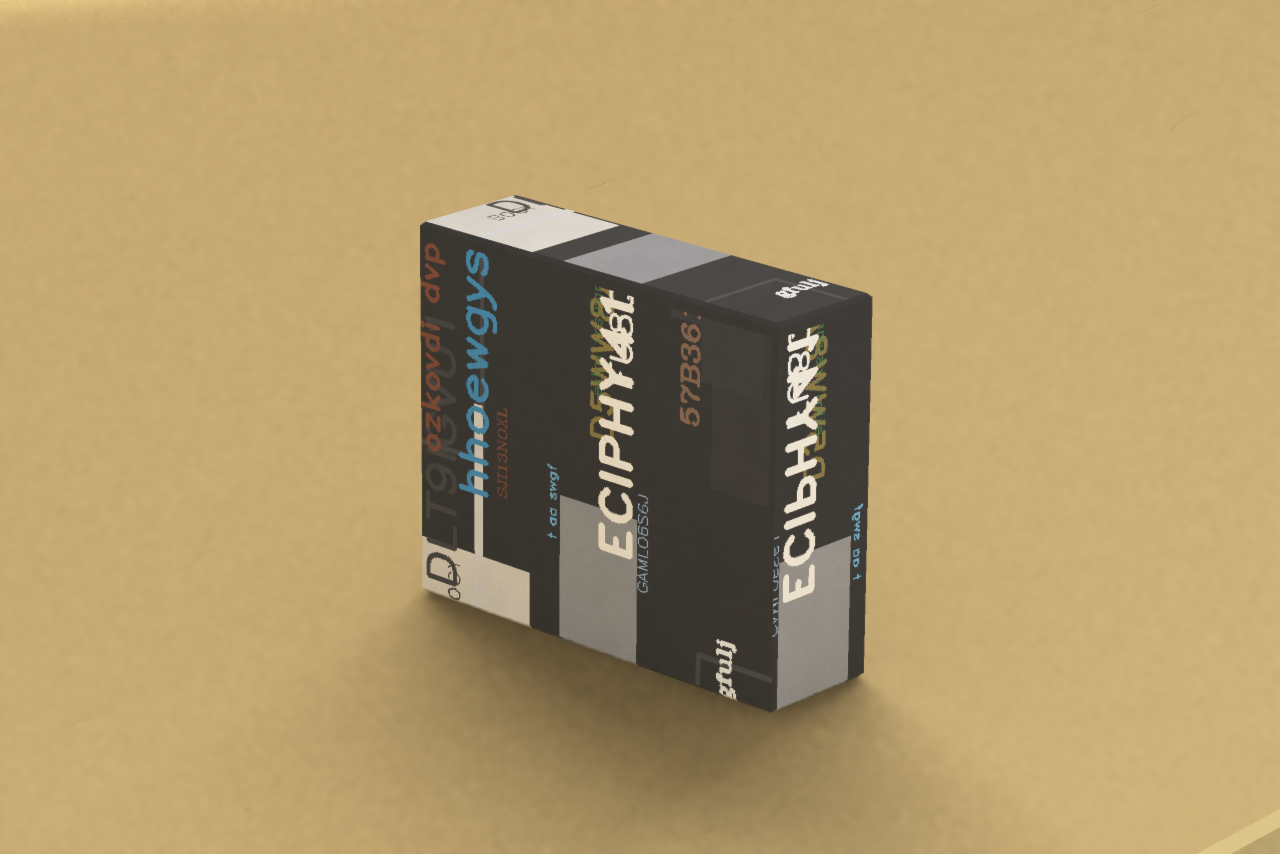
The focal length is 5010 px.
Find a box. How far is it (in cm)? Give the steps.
Position in the image: (646, 448)
Opposite edges: (637, 664), (647, 232)
Size in the image = sqrt((647 - 637)**2 + (664 - 232)**2) = 432 px
Actual size ~ 8.1 cm
Depth = focal length * actual size / size in the image = 5010 * 8.1 / 432 = 93.9 cm
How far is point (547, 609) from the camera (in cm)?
95.7
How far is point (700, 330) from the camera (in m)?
0.91
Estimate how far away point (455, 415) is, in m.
0.96
